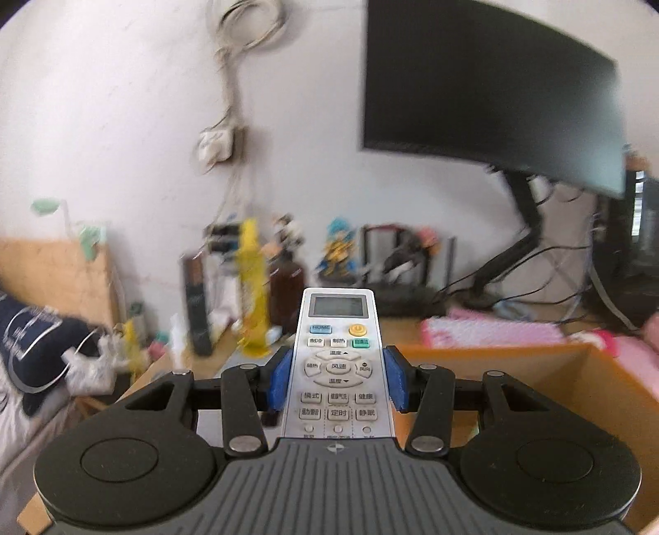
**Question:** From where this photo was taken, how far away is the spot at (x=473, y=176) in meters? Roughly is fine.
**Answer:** 0.67

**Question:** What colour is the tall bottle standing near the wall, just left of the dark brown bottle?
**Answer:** The tall bottle is yellow.

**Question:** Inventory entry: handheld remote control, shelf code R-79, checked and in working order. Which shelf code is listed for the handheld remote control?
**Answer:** The shelf code listed is R-79.

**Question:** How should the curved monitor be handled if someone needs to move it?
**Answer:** Hold the edges, don't press the screen.

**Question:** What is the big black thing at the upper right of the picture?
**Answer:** It is a monitor mounted on an arm.

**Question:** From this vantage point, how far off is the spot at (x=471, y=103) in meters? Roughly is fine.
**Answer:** 0.41

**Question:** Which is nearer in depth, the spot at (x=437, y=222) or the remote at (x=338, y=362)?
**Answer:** remote at (x=338, y=362)

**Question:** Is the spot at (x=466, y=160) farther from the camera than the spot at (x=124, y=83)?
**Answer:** no

